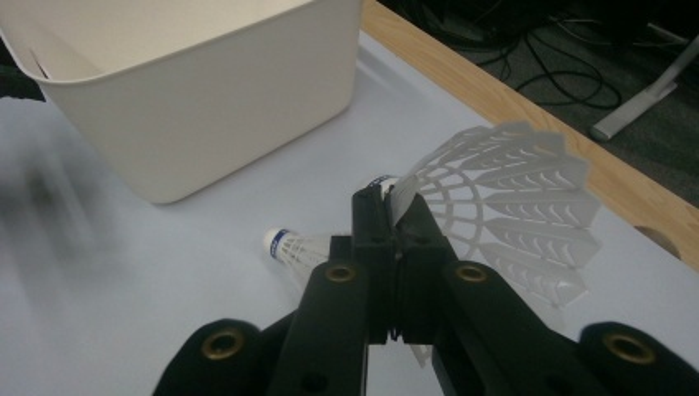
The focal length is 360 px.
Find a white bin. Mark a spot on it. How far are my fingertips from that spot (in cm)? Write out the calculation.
Where the fingertips would meet: at (377, 218), depth ≈ 11.2 cm
White bin: at (188, 81), depth ≈ 24.1 cm
Forward = object depth - fingertip depth = 24.1 - 11.2 = 12.9 cm
Right of the fingertips ≈ -11.7 cm
Down from the fingertips ≈ -8.5 cm
Straight-line distance = √(forward² + right² + down²) = √(12.9² + (-11.7)² + (-8.5)²) = 19.4 cm
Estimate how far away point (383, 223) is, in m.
0.091
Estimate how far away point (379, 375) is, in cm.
25.7
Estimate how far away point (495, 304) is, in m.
0.063
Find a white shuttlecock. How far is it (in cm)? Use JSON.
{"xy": [299, 251], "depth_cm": 26.9}
